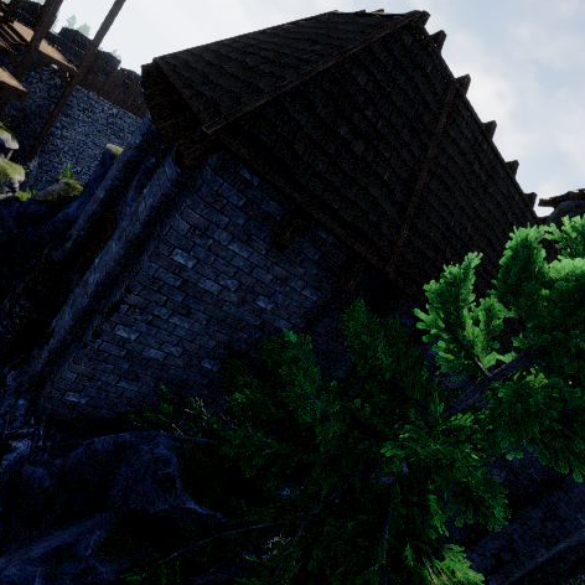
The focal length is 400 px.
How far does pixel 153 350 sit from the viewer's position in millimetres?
6245

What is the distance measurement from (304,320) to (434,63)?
484 cm

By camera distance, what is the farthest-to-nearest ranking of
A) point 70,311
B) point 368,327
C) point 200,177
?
point 70,311
point 200,177
point 368,327

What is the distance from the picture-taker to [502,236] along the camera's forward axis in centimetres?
884

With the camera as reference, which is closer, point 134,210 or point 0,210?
point 134,210

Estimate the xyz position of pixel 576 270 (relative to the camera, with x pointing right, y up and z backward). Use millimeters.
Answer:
(2871, 214, -4114)

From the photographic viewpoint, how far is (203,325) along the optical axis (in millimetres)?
6325

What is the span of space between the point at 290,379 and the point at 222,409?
133 inches

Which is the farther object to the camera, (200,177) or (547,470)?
(547,470)

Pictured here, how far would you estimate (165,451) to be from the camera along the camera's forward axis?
4.11 meters

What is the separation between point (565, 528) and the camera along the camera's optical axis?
1031 centimetres

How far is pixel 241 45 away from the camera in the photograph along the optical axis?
8.13m

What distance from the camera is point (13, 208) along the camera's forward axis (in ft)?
34.1

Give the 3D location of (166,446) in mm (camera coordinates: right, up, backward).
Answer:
(-1350, -1648, -4155)

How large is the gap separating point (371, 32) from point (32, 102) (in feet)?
79.2

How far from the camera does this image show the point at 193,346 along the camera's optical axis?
21.3 ft

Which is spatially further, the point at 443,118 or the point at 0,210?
the point at 0,210

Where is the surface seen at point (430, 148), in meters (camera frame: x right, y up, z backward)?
(2.31, 2.42, -6.81)

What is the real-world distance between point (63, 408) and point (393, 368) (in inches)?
205

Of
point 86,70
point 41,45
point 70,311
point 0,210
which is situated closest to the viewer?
point 70,311

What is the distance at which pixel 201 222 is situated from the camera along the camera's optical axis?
5.35 meters

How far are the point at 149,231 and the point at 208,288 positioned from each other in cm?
119

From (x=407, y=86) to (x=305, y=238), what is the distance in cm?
289
